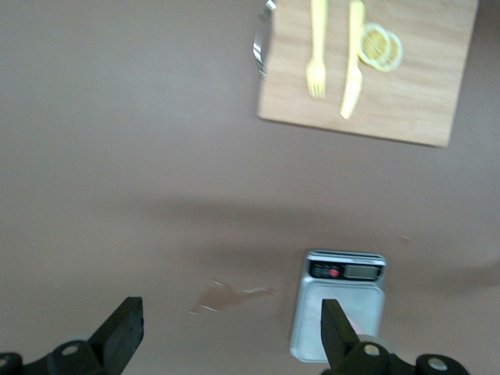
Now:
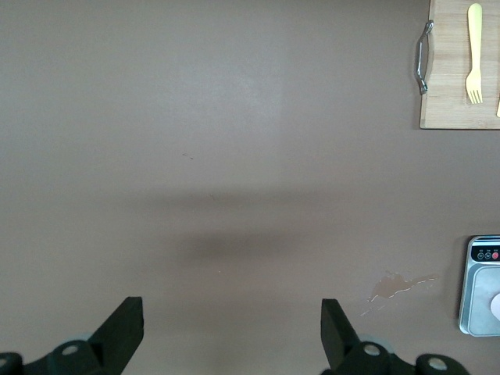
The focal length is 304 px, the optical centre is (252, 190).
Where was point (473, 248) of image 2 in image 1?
[310, 262]
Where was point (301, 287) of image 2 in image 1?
[109, 289]
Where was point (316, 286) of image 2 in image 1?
[127, 289]
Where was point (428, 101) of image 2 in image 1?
[266, 87]
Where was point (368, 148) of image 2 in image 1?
[195, 132]
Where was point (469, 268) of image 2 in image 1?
[303, 284]
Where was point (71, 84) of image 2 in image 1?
out of view
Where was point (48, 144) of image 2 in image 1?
out of view
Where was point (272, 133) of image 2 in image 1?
[76, 99]
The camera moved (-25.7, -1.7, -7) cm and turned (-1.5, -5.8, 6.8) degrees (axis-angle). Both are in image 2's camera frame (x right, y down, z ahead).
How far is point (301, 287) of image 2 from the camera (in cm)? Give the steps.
Match in image 1: (109, 289)
Lens distortion: small
Without the rotation = (109, 289) rotated by (1.5, 5.8, -6.8) degrees = (157, 290)
Parallax in x = 157 - 301 = -144 px
Pixels from centre = 157 - 252 = -95 px
Depth = (focal length * move right - pixels from centre * move ahead) / parallax = (304 * (-25.7) - (-95) * (-7)) / (-144) = (-7812.8 - 665) / (-144) = -8477.8 / (-144) = 58.9 cm
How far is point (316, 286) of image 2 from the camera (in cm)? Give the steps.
Match in image 1: (127, 289)
Lens distortion: small
Without the rotation = (127, 289) rotated by (1.5, 5.8, -6.8) degrees = (174, 289)
Parallax in x = 174 - 316 = -142 px
Pixels from centre = 174 - 252 = -78 px
Depth = (focal length * move right - pixels from centre * move ahead) / parallax = (304 * (-25.7) - (-78) * (-7)) / (-142) = (-7812.8 - 546) / (-142) = -8358.8 / (-142) = 58.9 cm
